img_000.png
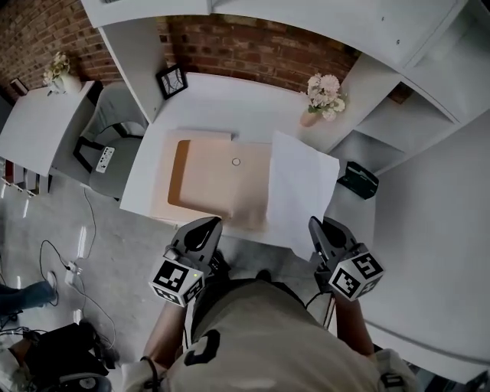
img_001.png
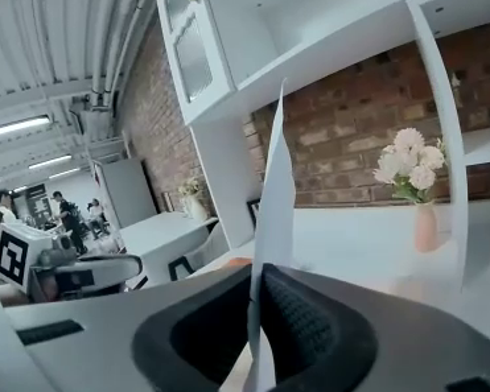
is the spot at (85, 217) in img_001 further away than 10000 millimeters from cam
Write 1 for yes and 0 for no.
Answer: 0
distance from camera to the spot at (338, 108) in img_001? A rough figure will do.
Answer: 576 millimeters
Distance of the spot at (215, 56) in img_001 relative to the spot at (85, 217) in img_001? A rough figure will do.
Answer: 5489 millimeters
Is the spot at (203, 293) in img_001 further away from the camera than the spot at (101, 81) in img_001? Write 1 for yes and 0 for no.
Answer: 0
